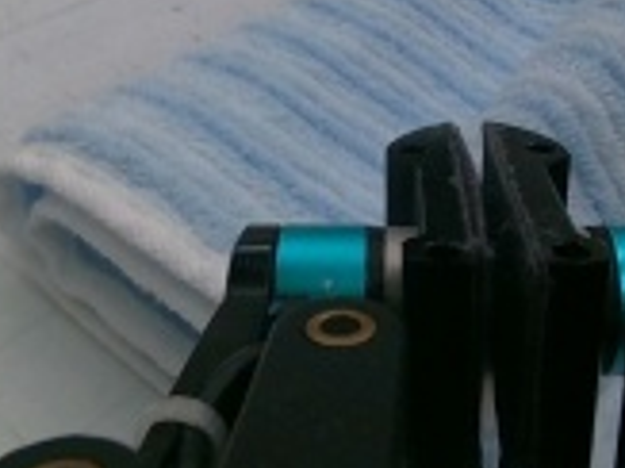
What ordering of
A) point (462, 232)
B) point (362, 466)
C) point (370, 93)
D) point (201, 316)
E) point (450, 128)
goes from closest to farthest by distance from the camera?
point (362, 466) → point (462, 232) → point (450, 128) → point (201, 316) → point (370, 93)

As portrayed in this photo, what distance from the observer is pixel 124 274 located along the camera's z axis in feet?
0.484

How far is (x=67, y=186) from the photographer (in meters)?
0.153

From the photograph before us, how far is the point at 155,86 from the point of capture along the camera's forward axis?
189 millimetres

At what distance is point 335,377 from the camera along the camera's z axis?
67 mm

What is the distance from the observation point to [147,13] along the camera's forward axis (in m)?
0.232

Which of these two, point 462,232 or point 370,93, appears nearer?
point 462,232

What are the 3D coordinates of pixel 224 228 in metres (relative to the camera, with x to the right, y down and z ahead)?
(-0.016, -0.001, 0.160)

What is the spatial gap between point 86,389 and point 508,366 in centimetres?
8.9

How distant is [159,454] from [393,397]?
0.059 ft

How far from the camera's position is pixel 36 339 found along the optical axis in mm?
159

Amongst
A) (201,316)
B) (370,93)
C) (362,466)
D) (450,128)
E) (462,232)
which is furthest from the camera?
(370,93)

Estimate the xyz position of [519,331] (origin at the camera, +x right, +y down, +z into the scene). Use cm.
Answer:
(2.0, 1.0, 8.1)

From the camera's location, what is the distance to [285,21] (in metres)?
0.216

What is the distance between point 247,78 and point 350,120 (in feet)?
0.087

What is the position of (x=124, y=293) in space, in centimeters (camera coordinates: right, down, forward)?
(-3.2, 1.0, 14.8)

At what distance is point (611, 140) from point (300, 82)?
0.075m

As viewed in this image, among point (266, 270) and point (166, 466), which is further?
point (266, 270)

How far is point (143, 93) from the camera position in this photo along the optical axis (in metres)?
0.185

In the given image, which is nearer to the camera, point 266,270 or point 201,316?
point 266,270

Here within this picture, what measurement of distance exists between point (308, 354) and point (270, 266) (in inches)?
0.77

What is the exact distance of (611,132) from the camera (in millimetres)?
163
